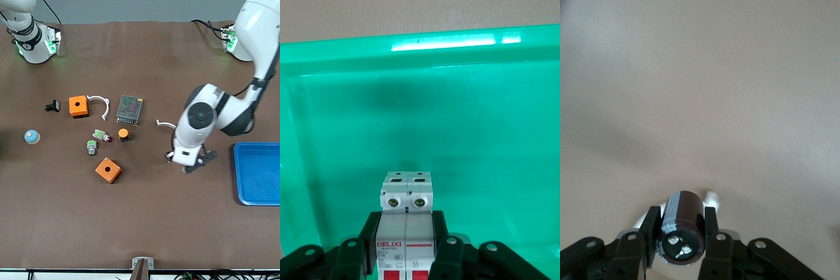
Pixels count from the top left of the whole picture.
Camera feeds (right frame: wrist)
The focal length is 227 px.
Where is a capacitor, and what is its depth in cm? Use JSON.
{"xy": [681, 221], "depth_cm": 13.1}
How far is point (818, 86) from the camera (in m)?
0.263
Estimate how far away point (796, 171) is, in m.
0.281
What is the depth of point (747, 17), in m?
0.250
